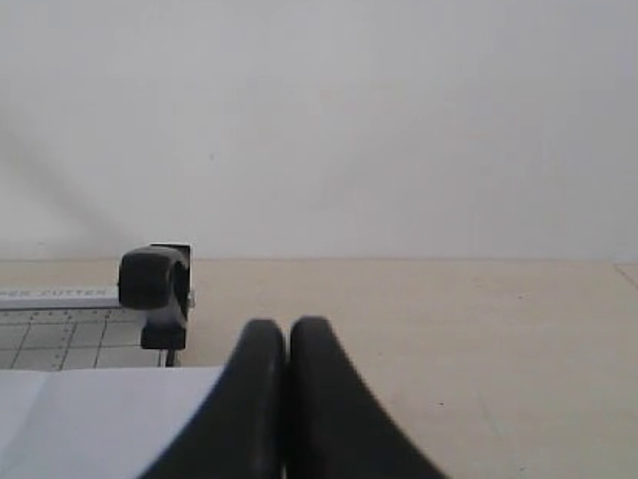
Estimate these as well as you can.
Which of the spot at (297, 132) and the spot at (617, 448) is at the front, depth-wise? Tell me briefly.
The spot at (617, 448) is closest.
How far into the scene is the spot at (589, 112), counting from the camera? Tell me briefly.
That's 671mm.
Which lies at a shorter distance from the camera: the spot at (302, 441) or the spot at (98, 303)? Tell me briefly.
Closer: the spot at (302, 441)
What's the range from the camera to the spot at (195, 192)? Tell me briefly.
Depth: 683mm.
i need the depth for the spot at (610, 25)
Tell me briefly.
That's 635mm.
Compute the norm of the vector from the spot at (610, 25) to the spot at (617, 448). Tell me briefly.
About 338mm, straight-line.
